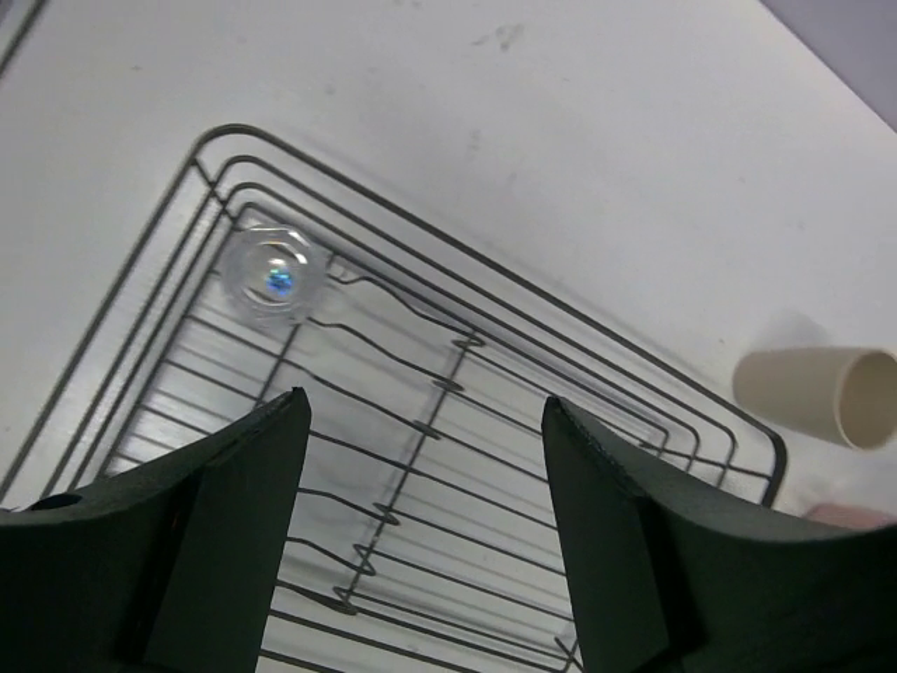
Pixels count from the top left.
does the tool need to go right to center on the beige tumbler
Yes.
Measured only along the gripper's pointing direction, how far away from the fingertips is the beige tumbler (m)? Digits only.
0.145
